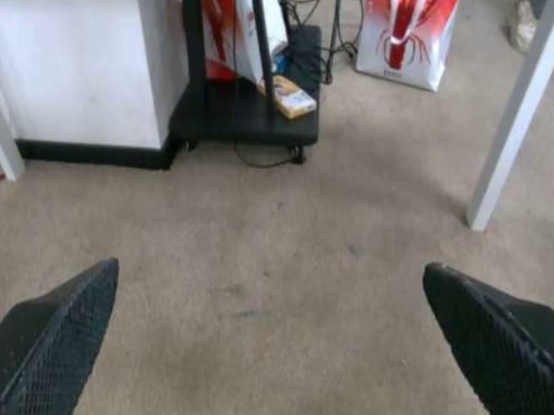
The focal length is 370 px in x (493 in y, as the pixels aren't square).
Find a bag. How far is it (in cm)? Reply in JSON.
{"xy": [411, 11], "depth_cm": 116.5}
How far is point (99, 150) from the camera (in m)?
1.030
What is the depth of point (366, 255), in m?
0.809
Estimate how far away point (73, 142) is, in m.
1.037
